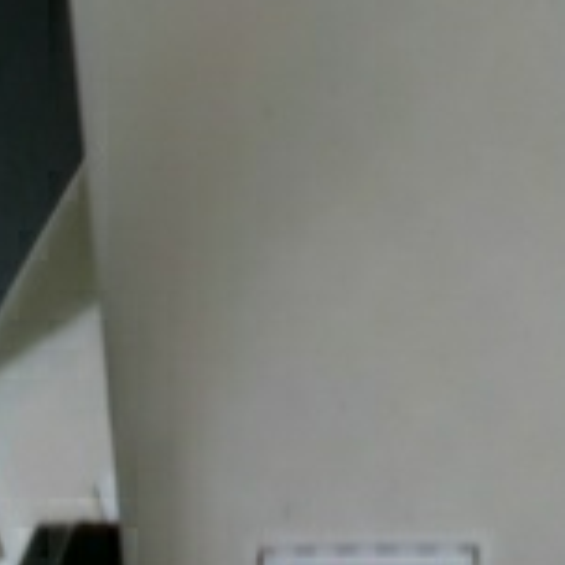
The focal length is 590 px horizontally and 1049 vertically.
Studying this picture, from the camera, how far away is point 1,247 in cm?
23.7

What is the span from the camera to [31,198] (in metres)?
0.232

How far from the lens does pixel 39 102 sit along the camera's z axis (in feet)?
0.736

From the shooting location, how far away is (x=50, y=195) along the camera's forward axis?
232 millimetres

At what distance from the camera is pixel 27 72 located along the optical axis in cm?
22.2

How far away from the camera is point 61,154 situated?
22.8 centimetres
